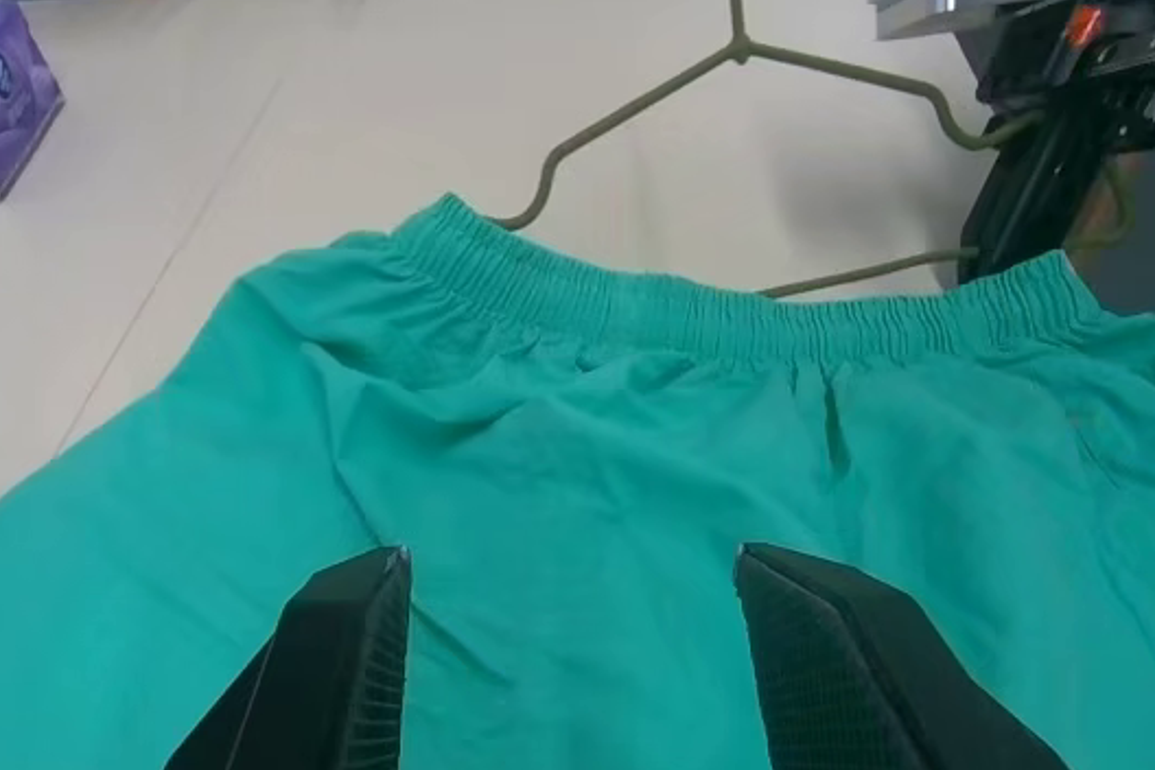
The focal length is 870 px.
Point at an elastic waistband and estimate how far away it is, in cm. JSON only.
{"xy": [508, 276], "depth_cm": 31.9}
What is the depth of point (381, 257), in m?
0.317
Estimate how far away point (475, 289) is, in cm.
31.7
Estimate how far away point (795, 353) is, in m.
0.283
